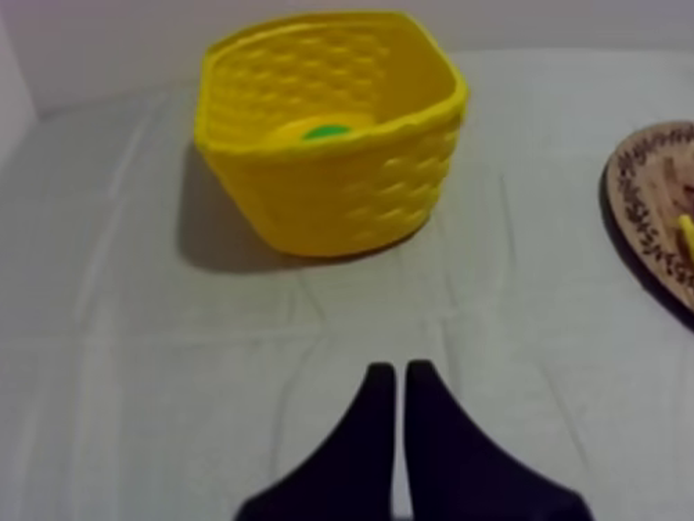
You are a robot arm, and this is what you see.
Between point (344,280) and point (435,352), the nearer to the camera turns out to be point (435,352).
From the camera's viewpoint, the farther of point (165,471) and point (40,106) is point (40,106).
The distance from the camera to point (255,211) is 37cm.
